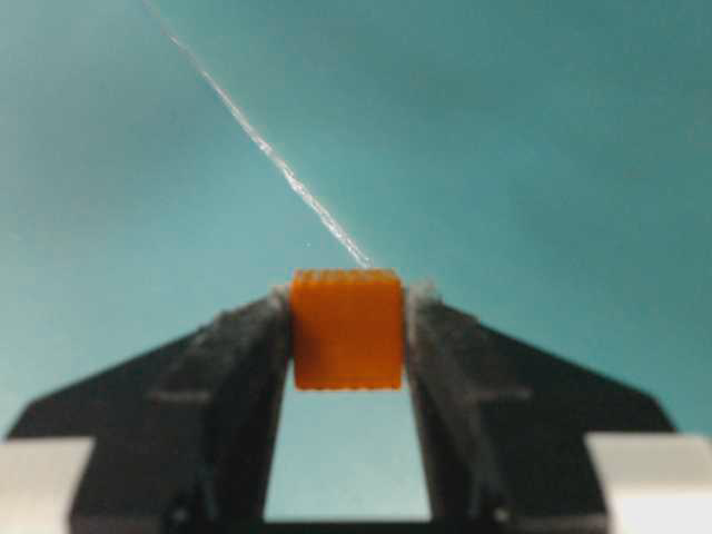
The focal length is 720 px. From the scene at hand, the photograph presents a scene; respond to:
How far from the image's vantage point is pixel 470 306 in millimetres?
360

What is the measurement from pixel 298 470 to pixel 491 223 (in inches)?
6.10

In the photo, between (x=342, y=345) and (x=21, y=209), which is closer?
(x=342, y=345)

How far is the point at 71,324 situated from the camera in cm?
35.0

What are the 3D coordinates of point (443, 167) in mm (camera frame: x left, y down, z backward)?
(-47, -56, -368)

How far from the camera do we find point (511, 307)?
14.21 inches

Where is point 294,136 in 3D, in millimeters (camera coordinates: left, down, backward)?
(29, -72, -367)

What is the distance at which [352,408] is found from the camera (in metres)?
0.355

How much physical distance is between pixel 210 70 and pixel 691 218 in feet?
0.842

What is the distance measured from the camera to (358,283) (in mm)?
149

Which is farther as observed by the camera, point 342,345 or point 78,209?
point 78,209

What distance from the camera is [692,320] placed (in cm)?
36.4

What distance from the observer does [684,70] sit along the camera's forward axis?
37.9cm

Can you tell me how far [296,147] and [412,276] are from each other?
8.8cm

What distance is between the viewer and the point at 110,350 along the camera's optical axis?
34.9 cm

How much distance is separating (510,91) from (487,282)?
10.0 cm

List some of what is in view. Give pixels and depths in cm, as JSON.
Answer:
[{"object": "block", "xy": [346, 328], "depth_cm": 15.1}]
